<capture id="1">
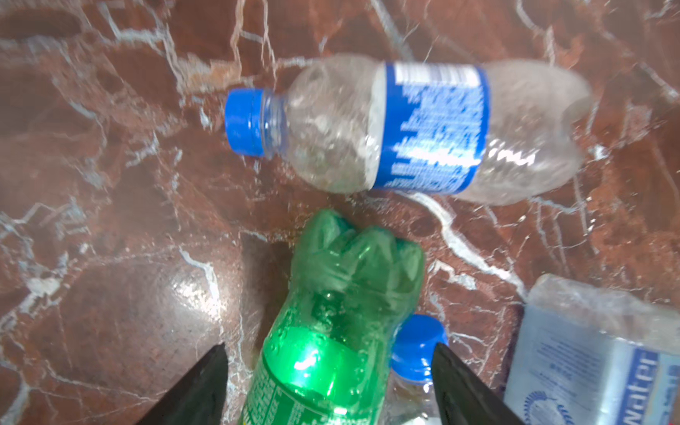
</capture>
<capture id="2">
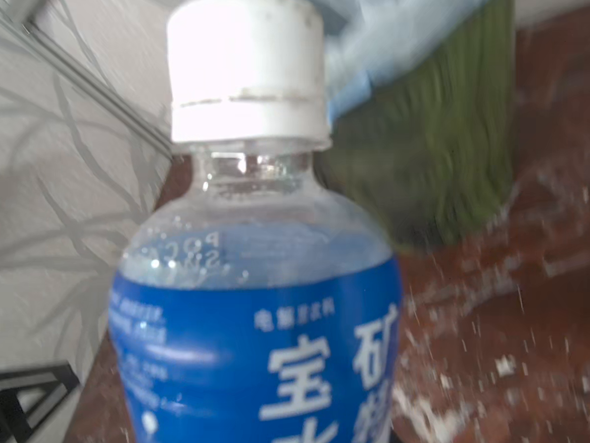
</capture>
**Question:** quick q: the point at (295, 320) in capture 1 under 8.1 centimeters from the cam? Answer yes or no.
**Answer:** no

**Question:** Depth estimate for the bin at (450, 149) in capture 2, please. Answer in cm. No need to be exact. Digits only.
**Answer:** 26

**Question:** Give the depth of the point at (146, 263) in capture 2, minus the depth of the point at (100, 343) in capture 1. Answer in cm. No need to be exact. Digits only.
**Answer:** -7

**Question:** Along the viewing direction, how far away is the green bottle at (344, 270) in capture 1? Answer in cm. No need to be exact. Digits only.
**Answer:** 11

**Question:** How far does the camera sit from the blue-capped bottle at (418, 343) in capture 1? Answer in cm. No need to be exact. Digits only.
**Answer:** 12

